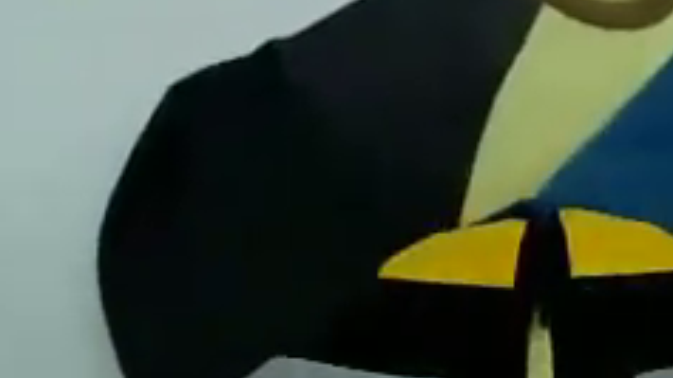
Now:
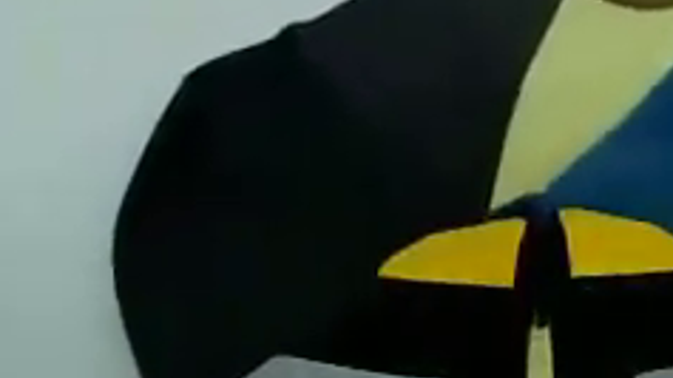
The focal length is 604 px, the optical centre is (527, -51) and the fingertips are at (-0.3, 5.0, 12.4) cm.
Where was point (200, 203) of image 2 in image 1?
[183, 212]
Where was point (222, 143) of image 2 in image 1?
[202, 157]
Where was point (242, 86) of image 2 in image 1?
[223, 100]
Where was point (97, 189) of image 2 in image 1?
[84, 192]
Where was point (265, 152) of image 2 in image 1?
[247, 163]
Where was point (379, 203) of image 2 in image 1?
[359, 215]
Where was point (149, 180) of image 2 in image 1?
[133, 190]
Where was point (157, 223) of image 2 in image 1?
[141, 233]
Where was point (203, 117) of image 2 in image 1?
[184, 131]
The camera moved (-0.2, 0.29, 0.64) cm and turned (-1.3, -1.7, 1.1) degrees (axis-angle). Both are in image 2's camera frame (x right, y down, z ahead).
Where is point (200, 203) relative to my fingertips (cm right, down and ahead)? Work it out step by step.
In image 1: (183, 212)
Lens distortion: too large to triangulate
Depth by eye ≈ 14.5 cm
Right of the camera ≈ -9.5 cm
Down from the camera ≈ 7.4 cm
Offset = (right, down, depth) − fingertips = (-9.5, 7.4, 14.5) − (-0.3, 5.0, 12.4) = (-9.2, 2.4, 2.1) cm
Between the fingers? no
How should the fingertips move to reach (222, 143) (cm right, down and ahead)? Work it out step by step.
In image 1: (202, 157)
Lens distortion: too large to triangulate
Depth by eye ≈ 16.1 cm
Right of the camera ≈ -9.3 cm
Down from the camera ≈ 5.9 cm
Offset = (right, down, depth) − fingertips = (-9.3, 5.9, 16.1) − (-0.3, 5.0, 12.4) = (-9.0, 0.9, 3.7) cm
Between the fingers? no
